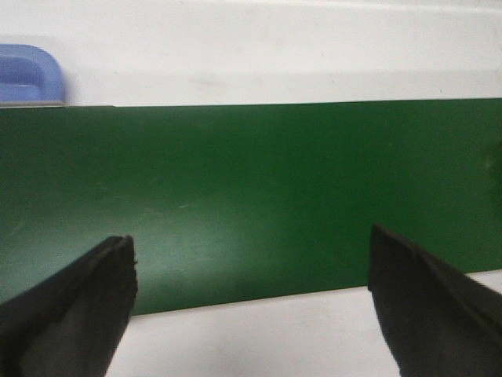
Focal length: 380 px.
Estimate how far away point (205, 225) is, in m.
0.276
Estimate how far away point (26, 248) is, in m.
0.252
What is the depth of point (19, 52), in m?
0.334
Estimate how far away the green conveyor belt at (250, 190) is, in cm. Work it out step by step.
Real span: about 14.7 cm
Opposite edges: (249, 106), (252, 298)
Apparent span = sqrt((252 - 249)^2 + (298 - 106)^2) = 192 px
Distance = focal length * real span / apparent span = 380 * 14.7 / 192 = 29.1 cm
